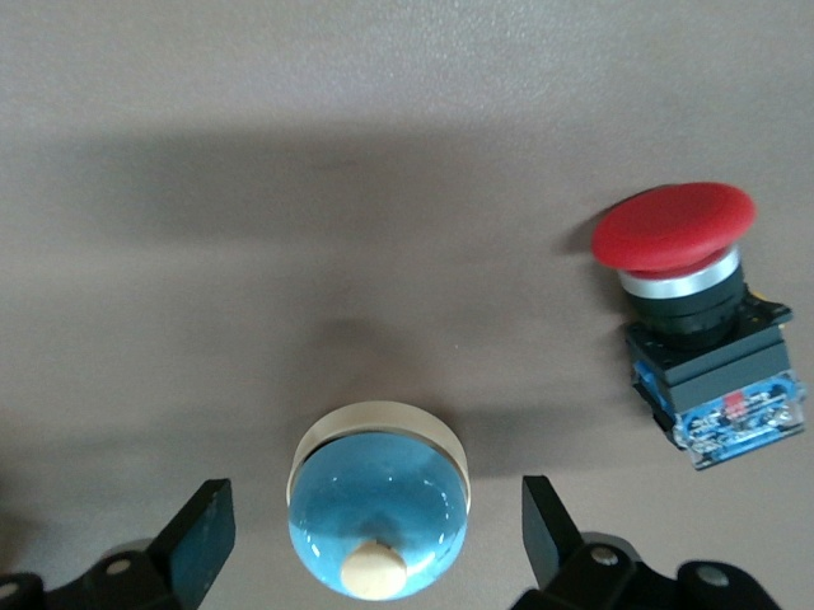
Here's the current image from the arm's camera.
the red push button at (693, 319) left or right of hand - Right
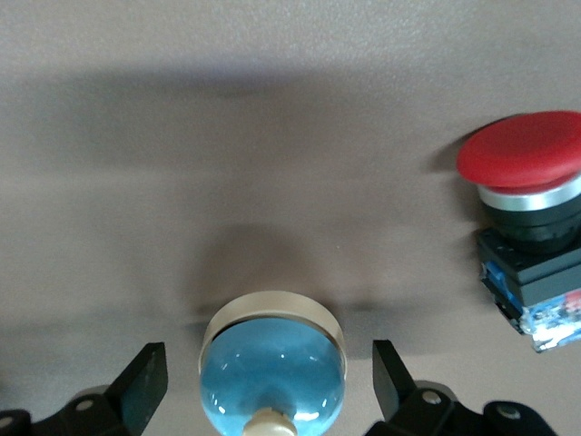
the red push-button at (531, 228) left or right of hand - Right
